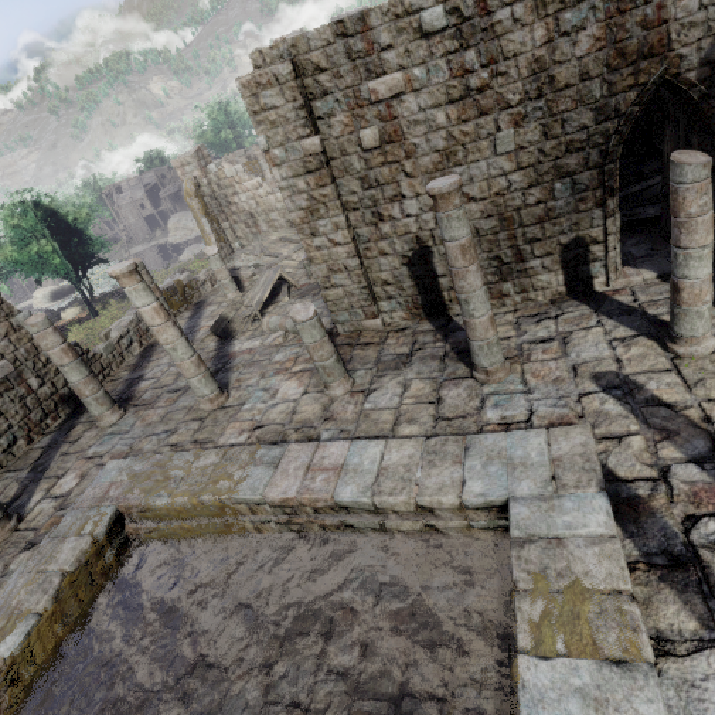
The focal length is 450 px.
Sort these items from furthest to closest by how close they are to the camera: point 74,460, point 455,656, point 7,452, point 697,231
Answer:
point 7,452 → point 74,460 → point 697,231 → point 455,656

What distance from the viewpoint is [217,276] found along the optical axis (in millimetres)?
18145

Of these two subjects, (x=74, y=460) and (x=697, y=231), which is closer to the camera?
(x=697, y=231)

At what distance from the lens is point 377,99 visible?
9.05 meters

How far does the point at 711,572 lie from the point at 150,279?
15111 mm

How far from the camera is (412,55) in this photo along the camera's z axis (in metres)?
8.56

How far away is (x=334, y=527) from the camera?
7614 millimetres

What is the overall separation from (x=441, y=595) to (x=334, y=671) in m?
1.59

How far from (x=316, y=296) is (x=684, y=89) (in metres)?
11.3

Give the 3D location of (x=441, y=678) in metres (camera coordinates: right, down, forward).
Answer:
(0.97, 3.65, 5.32)

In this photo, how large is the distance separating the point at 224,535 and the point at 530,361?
6609 millimetres

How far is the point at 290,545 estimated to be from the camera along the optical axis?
7627mm

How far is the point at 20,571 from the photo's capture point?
340 inches

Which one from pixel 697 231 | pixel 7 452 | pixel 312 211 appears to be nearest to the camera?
pixel 697 231

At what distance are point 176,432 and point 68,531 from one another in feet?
9.49

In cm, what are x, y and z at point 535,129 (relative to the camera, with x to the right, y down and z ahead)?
(362, -464, 876)

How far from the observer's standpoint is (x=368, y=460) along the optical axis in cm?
774

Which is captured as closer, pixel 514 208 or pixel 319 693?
pixel 319 693

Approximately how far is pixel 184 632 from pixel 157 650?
0.41 m

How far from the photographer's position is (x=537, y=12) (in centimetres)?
769

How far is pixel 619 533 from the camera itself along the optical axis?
5.60m

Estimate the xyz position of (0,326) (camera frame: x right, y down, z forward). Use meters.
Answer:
(-9.90, -0.92, 13.17)

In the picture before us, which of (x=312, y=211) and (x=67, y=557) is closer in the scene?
(x=67, y=557)
